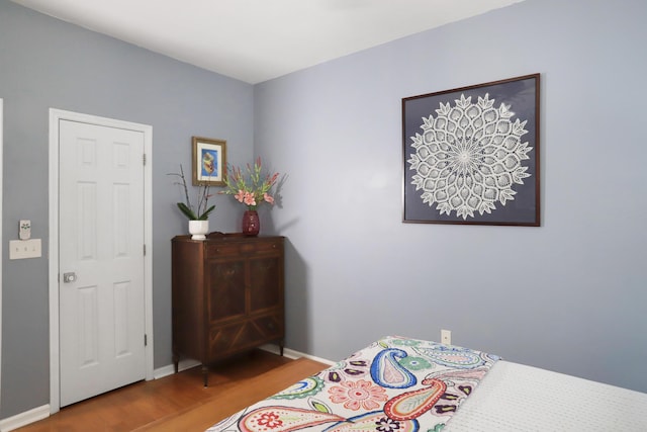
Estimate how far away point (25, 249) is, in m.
2.396
